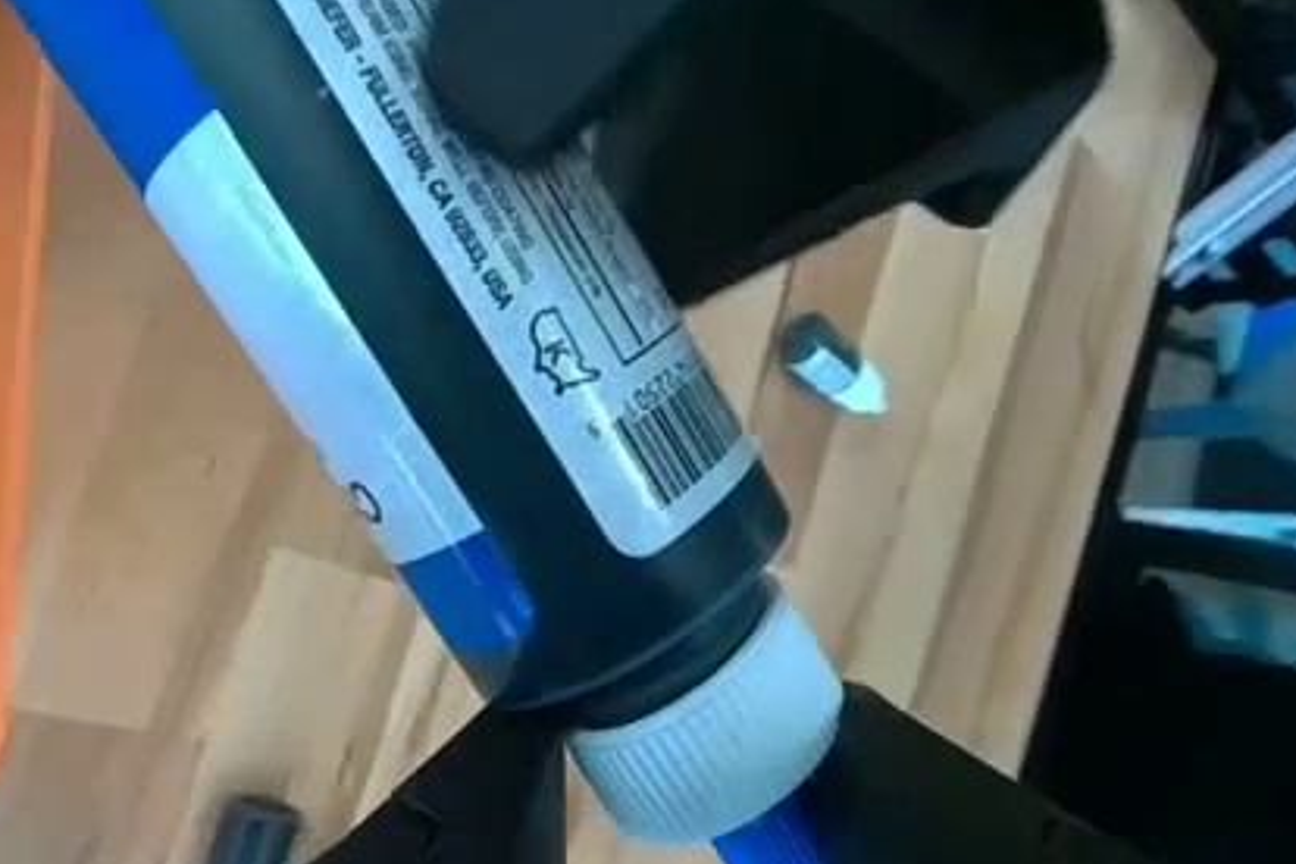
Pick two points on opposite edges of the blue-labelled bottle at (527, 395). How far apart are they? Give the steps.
Actual size ≈ 3.1 cm
Opposite edges: (357, 512), (667, 300)
Apparent size = √((667 - 357)² + (512 - 300)²) = 376 px
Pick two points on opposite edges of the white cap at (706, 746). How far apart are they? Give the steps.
Actual size ≈ 2.4 cm
Opposite edges: (612, 814), (827, 662)
Apparent size = √((827 - 612)² + (814 - 662)²) = 263 px
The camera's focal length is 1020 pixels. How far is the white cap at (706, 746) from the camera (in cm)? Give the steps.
Distance = focal length × actual size / apparent size = 1020 × 2.4 / 263 = 9.3 cm
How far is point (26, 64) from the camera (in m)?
0.200
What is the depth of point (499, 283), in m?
0.076
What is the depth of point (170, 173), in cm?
7.6
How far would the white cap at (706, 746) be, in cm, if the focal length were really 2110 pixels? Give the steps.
Distance = focal length × actual size / apparent size = 2110 × 2.4 / 263 = 19.3 cm
